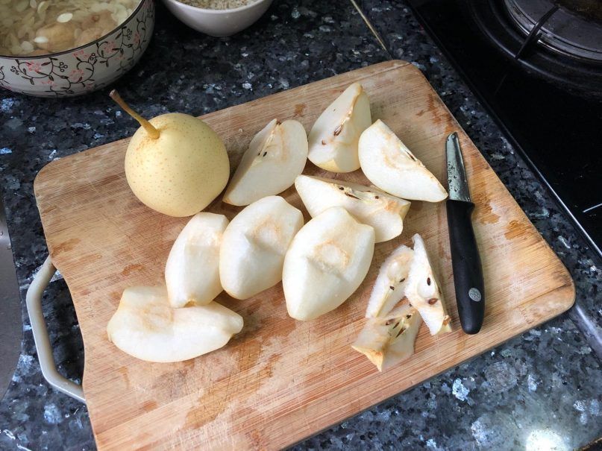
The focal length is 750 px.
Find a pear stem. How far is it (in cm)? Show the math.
Pixel: (134, 115)
Edges: (110, 92), (158, 136)
Apparent span = √((158 - 110)² + (136 - 92)²) = 65 px
Real span ≈ 4.9 cm
Depth = focal length × real span / apparent span = 750 × 4.9 / 65 = 56.5 cm
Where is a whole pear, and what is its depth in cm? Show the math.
Pixel: (175, 162)
Edges: (111, 95), (212, 200)
Apparent span = √((212 - 111)² + (200 - 95)²) = 146 px
Real span ≈ 11.5 cm
Depth = focal length × real span / apparent span = 750 × 11.5 / 146 = 59.1 cm
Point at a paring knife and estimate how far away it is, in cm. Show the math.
Pixel: (463, 242)
Edges: (451, 133), (474, 333)
Apparent span = √((474 - 451)² + (333 - 133)²) = 201 px
Real span ≈ 16.2 cm
Depth = focal length × real span / apparent span = 750 × 16.2 / 201 = 60.4 cm
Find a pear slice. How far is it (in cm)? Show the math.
Pixel: (168, 326)
Edges: (108, 323), (239, 331)
Apparent span = √((239 - 108)² + (331 - 323)²) = 131 px
Real span ≈ 10.0 cm
Depth = focal length × real span / apparent span = 750 × 10.0 / 131 = 57.3 cm
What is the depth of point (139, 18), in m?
0.659
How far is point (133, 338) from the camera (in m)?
0.567
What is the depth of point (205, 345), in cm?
56.6
